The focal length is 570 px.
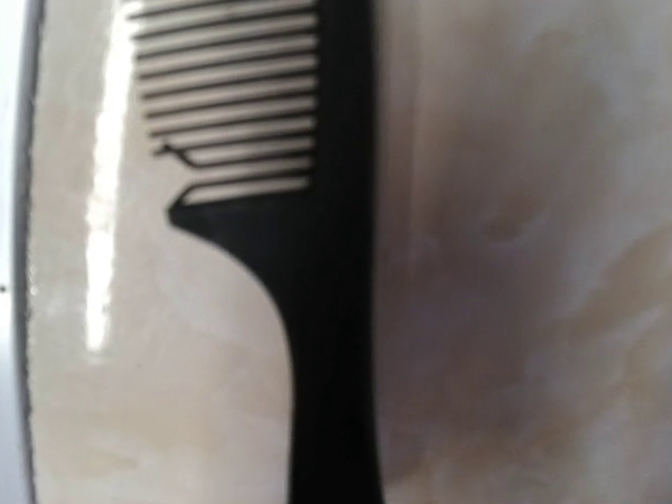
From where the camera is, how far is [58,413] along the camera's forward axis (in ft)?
0.34

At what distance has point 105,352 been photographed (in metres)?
0.10

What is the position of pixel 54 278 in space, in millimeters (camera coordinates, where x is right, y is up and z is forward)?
(-48, -5, 91)

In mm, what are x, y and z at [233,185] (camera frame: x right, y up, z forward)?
(-16, 10, 86)

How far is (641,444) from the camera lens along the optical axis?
4.65 inches

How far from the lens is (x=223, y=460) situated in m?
0.11

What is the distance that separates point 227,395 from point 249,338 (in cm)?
1.3

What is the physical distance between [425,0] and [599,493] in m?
0.12

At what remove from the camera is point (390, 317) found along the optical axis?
99mm

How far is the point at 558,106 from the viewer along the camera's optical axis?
87 millimetres

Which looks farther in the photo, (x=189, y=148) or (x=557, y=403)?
(x=557, y=403)

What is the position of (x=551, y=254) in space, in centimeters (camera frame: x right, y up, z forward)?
(3.8, -0.1, 9.7)

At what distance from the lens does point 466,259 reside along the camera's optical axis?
0.315 feet

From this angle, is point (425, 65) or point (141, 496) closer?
point (425, 65)

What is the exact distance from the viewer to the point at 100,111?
0.267 feet

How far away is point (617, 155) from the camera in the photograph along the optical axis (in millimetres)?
91

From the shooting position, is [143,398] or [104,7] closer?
[104,7]

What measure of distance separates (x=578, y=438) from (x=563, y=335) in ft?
0.09
